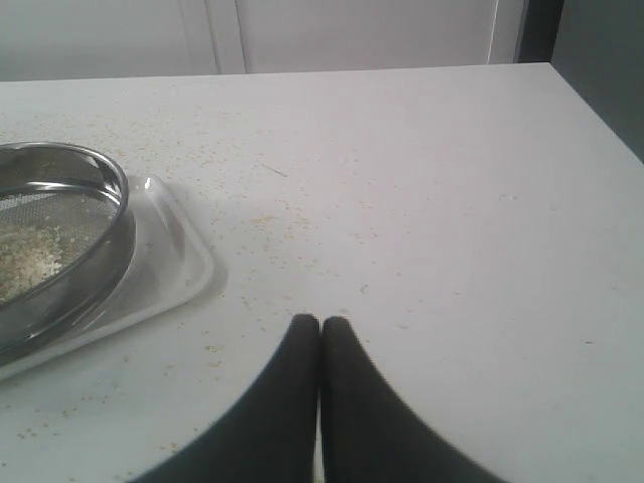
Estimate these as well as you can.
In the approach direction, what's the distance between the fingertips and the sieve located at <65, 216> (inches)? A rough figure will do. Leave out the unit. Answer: 12
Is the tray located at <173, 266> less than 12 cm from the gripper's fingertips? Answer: nope
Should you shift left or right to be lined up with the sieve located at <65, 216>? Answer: left
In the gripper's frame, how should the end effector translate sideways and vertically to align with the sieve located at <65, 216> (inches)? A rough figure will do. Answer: 8 to the left, 3 down
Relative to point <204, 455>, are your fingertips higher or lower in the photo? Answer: higher
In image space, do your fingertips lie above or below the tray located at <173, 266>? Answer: below
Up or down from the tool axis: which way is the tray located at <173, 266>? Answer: down
